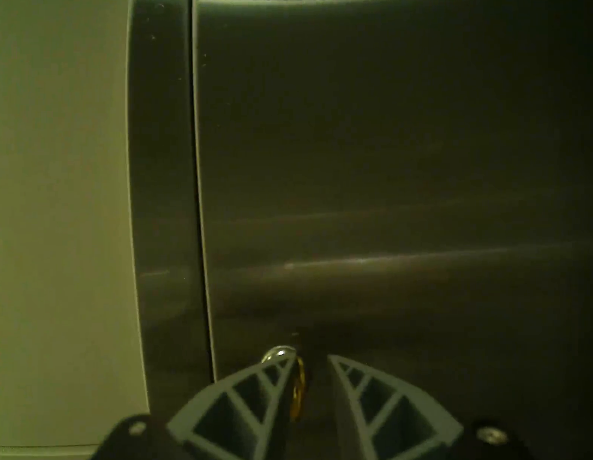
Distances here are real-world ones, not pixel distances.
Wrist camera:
Straight-line distance, pixel <254, 92> to pixel <168, 370>: 4.4 inches.
From the lens, pixel <168, 370> is about 5.2 inches away.
The range from the camera to pixel <328, 243> is 5.7 inches.
In camera coordinates, pixel <292, 52> has a depth of 5.9 inches.
The distance from the camera to pixel <375, 91> comes out to 6.1 inches.
Going straight from pixel <375, 91> to pixel <292, 52> covers 1.5 inches.
Going straight from pixel <304, 189> to pixel <328, 243> covers 0.9 inches.
From where the picture was taken, pixel <304, 189> is about 5.7 inches away.
